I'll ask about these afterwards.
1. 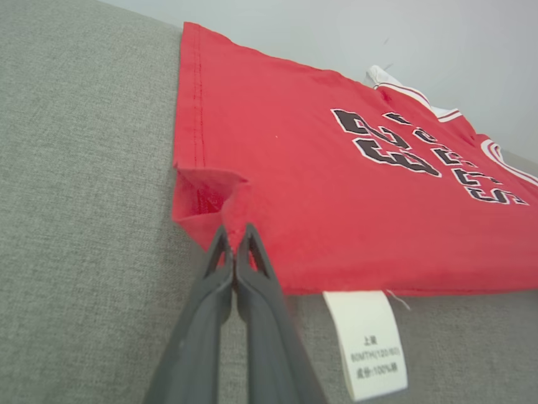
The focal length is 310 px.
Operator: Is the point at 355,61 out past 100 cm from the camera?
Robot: no
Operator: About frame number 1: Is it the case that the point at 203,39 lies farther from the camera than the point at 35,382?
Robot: yes
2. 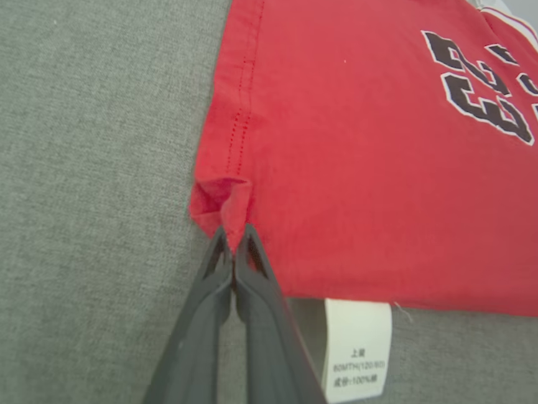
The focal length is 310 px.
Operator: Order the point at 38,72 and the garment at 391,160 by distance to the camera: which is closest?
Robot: the point at 38,72
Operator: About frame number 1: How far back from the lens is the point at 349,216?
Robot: 17.4 cm
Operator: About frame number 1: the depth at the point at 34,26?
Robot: 19.7 cm
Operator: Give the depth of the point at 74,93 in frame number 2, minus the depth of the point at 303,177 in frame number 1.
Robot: -8.5 cm
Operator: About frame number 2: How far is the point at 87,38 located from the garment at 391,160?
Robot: 14.2 cm
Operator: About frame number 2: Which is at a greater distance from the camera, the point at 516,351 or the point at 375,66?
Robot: the point at 375,66
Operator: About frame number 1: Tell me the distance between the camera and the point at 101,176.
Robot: 14.0 cm
